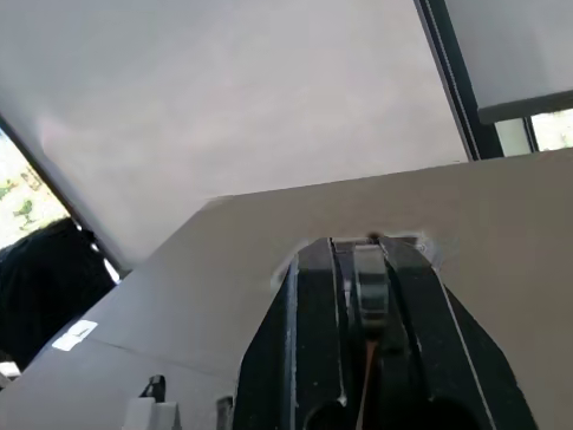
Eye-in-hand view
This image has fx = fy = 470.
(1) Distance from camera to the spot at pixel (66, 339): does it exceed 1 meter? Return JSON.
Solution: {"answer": false}
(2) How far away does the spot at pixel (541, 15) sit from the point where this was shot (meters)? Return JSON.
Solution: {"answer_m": 0.639}
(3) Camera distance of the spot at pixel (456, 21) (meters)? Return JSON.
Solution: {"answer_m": 0.713}
